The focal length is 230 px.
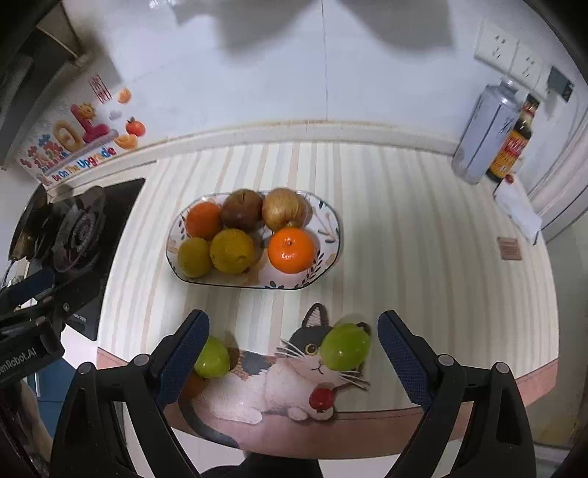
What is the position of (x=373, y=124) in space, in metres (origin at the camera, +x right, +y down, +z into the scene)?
(0.162, -0.252, 0.385)

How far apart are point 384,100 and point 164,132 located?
1.570 ft

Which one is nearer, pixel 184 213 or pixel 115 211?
pixel 184 213

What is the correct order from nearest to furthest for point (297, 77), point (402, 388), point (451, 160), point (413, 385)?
1. point (413, 385)
2. point (402, 388)
3. point (297, 77)
4. point (451, 160)

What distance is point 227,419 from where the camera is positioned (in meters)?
0.245

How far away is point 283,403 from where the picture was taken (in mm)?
252

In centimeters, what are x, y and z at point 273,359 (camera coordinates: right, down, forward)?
(-2.6, 14.7, 27.9)

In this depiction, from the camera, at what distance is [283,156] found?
424 millimetres

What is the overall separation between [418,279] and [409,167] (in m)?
0.228

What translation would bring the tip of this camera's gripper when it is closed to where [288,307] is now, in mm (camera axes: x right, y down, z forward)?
(-7, 44, 178)

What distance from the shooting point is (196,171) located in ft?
1.443

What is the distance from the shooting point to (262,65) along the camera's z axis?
286 millimetres

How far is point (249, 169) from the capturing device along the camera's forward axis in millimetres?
421

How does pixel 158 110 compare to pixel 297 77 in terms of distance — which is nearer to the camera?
pixel 297 77

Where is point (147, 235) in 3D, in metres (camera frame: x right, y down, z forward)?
(-0.291, -0.028, 0.388)

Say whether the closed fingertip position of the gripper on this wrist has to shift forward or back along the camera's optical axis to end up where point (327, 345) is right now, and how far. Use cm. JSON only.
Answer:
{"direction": "forward", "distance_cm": 11.5}

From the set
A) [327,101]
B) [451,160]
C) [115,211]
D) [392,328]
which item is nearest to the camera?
[392,328]

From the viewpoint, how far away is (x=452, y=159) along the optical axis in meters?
0.383

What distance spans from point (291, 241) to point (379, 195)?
190 mm

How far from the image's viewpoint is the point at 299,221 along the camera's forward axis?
1.018 ft

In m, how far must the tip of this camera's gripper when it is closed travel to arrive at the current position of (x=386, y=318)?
0.053

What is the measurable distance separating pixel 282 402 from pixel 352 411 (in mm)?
96

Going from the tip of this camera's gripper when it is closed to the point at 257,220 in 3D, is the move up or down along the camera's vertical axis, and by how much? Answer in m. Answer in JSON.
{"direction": "up", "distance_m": 0.077}

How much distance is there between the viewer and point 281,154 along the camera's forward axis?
1.404 feet

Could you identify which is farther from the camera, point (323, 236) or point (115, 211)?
point (115, 211)

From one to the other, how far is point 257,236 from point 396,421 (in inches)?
13.68
